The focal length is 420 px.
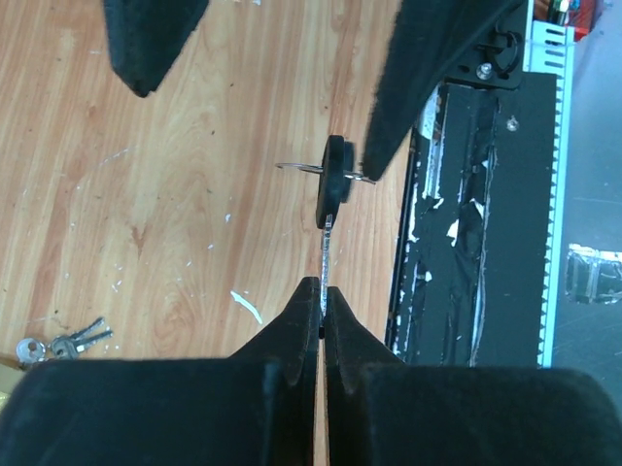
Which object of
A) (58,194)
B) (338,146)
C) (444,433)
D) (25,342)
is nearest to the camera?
(444,433)

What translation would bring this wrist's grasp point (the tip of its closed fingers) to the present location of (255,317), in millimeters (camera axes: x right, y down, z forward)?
(-47, 46, 178)

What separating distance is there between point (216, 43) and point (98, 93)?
0.105m

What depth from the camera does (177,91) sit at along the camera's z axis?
1.144ft

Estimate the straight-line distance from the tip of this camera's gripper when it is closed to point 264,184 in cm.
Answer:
20.5

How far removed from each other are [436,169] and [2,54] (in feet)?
1.209

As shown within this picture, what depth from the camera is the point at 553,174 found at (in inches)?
13.76

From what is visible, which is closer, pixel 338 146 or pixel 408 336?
pixel 338 146

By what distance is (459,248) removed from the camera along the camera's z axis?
0.340m

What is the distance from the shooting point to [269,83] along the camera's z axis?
0.353 m

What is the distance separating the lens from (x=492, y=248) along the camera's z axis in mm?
338

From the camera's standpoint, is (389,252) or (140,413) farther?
(389,252)

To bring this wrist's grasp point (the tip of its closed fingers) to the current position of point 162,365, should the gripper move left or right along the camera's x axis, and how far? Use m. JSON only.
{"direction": "left", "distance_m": 0.016}

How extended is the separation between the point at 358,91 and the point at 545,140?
0.166 meters

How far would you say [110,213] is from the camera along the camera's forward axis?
333mm

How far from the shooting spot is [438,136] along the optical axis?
0.354 m

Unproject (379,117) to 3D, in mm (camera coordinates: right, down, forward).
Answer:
(12, -21, 75)

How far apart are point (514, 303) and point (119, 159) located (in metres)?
0.339

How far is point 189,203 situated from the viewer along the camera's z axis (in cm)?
33.7

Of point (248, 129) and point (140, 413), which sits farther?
point (248, 129)

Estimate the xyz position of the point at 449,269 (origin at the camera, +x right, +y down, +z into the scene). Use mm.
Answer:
(113, 30, 338)

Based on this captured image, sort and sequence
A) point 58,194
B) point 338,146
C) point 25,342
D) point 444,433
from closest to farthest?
point 444,433, point 338,146, point 25,342, point 58,194

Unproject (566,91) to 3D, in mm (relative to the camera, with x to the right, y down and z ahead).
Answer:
(225, -125, 361)

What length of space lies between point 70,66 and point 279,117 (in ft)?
0.578

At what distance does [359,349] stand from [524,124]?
0.340 metres

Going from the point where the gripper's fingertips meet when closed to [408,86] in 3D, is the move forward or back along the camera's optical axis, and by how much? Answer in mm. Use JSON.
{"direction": "back", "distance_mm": 77}

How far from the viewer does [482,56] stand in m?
0.355
